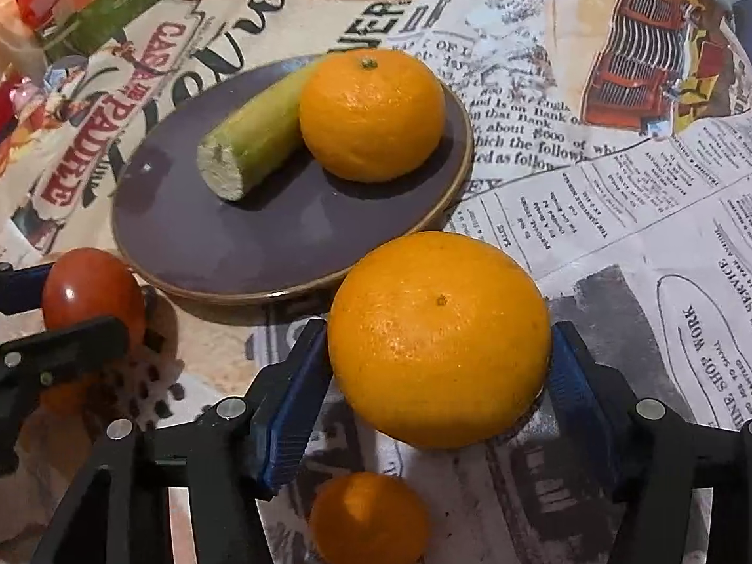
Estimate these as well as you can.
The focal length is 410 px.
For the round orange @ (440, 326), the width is 6.0 cm.
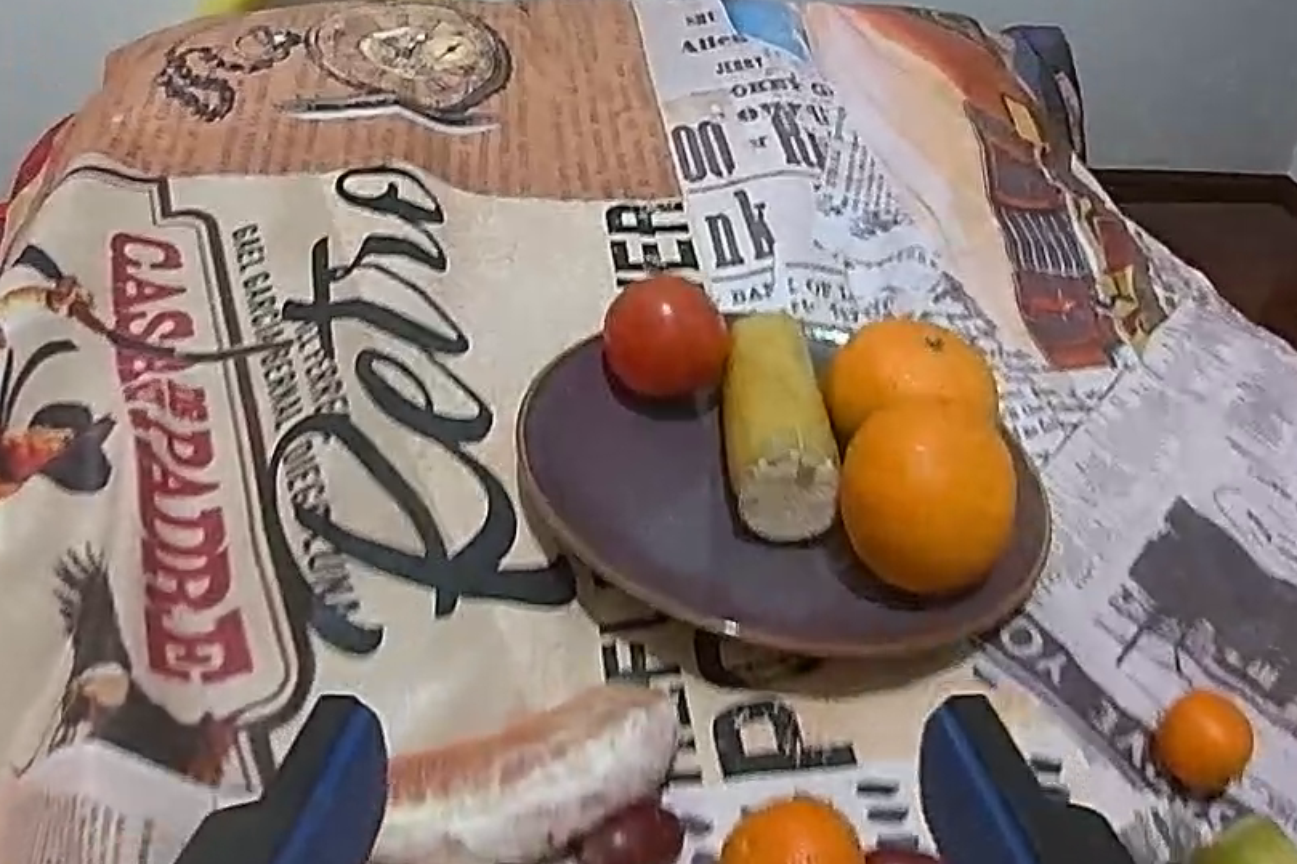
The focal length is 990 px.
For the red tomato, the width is 4.7 cm.
